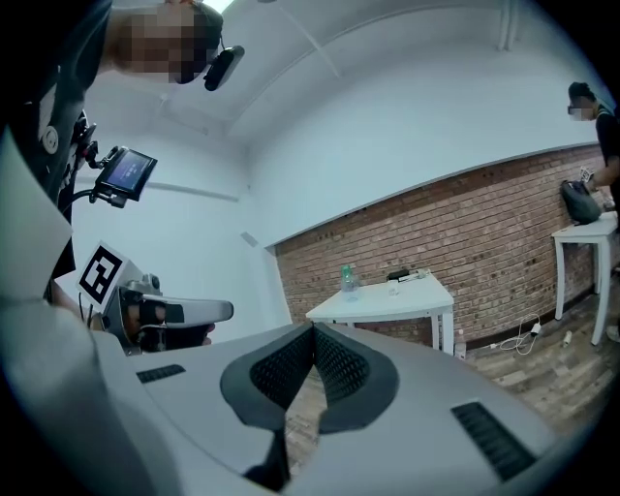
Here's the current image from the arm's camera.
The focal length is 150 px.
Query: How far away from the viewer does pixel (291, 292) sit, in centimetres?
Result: 177.3 centimetres
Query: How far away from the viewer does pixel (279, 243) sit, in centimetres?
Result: 185.1 centimetres
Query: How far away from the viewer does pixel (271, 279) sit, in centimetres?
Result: 177.6 centimetres
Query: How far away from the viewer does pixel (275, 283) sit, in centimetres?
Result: 180.7 centimetres
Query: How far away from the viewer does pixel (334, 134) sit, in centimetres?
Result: 119.9 centimetres
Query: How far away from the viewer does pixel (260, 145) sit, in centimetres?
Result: 181.5 centimetres
